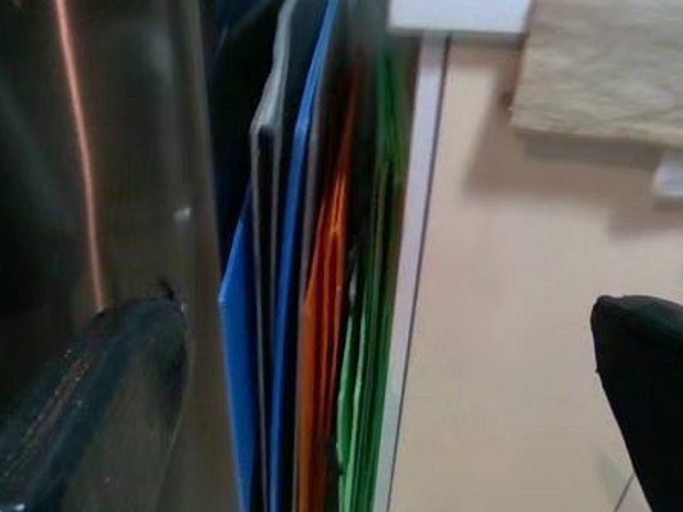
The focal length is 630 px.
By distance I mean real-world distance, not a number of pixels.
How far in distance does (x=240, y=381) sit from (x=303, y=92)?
0.26 metres

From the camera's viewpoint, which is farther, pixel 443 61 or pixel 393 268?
pixel 393 268

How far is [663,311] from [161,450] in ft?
0.25

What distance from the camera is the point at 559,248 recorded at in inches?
20.97

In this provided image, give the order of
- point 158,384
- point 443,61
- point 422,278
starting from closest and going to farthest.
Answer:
point 158,384 < point 443,61 < point 422,278

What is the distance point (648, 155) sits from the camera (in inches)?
18.57

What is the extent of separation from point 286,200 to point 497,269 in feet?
0.67

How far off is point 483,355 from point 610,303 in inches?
21.01

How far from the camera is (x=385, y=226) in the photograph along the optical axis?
638 mm

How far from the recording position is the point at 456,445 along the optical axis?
0.70 meters

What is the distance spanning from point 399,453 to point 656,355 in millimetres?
665

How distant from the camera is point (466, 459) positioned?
712 millimetres

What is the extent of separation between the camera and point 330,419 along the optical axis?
64.2 centimetres

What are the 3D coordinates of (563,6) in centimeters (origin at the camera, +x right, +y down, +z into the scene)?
(14.6, -16.4, 40.9)

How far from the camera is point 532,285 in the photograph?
55.9cm

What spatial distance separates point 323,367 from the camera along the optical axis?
23.28 inches

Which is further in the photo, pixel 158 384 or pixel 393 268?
pixel 393 268

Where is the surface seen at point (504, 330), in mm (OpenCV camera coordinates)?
(156, 71, 594)

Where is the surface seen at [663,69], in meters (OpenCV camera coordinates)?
(0.216, -0.125, 0.416)

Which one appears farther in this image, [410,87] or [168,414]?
[410,87]

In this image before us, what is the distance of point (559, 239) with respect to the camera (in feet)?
1.73

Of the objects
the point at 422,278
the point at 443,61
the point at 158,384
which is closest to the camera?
the point at 158,384

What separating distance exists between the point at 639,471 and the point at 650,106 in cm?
40.2
